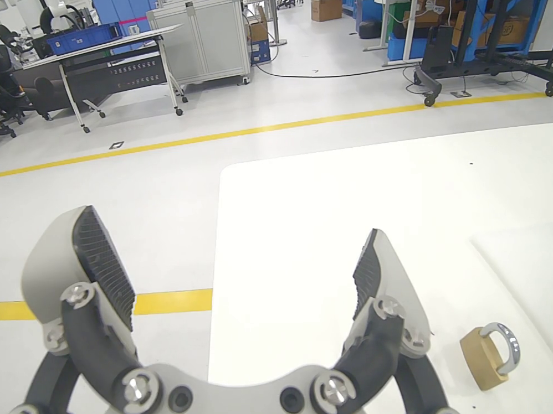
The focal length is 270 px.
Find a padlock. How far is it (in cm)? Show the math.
Pixel: (490, 372)
Edges: (479, 327), (506, 380)
Size in the image = √((506 − 479)² + (380 − 327)²) = 59 px
Real size ≈ 4.4 cm
Depth = focal length × real size / size in the image = 270 × 4.4 / 59 = 20.1 cm
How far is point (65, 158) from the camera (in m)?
2.349
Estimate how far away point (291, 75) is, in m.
2.864
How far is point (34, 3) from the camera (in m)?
2.597
